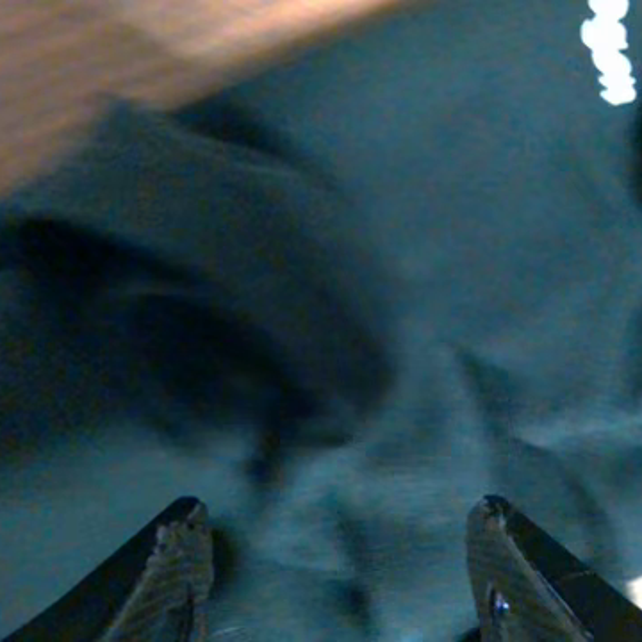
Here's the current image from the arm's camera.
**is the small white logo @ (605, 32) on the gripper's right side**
Yes.

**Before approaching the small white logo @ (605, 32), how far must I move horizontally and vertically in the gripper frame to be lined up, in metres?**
right 0.082, up 0.074

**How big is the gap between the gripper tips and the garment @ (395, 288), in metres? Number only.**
0.092

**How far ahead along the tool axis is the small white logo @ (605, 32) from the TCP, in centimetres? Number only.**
12.9

